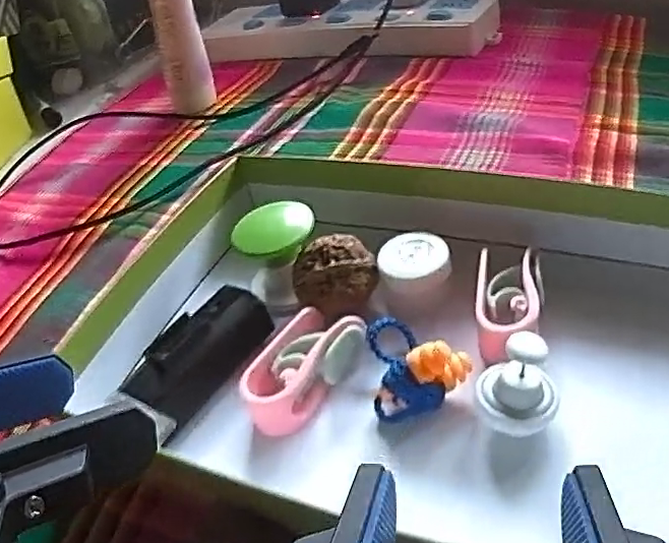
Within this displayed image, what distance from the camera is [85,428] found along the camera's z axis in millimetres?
127

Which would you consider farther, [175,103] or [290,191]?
[175,103]

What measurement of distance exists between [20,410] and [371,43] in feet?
1.15

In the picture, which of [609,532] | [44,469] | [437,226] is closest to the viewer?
[609,532]

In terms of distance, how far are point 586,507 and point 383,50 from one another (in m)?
0.40

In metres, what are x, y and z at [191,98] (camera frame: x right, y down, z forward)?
(-0.106, -0.123, 0.430)

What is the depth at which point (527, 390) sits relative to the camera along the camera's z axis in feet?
0.56

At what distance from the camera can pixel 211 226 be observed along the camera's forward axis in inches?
10.98

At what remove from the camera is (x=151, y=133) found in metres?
0.43

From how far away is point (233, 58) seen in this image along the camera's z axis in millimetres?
511

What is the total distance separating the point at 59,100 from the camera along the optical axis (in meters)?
0.57

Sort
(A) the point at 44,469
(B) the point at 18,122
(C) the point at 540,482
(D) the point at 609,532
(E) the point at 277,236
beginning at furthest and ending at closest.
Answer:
(B) the point at 18,122
(E) the point at 277,236
(C) the point at 540,482
(A) the point at 44,469
(D) the point at 609,532

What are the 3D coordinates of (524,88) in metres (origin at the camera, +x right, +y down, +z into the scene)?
(0.113, -0.115, 0.365)

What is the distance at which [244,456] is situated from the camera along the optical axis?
7.89 inches

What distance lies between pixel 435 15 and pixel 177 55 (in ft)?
0.60

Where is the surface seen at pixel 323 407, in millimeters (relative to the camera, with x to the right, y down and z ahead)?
(-4, 45, 208)

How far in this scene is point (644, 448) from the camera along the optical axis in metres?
0.17

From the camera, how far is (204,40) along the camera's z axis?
0.52m

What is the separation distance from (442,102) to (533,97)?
0.06 m

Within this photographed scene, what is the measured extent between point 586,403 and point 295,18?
0.41 metres

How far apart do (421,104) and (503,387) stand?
230 mm

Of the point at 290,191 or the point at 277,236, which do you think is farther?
the point at 290,191

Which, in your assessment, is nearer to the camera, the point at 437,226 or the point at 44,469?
the point at 44,469
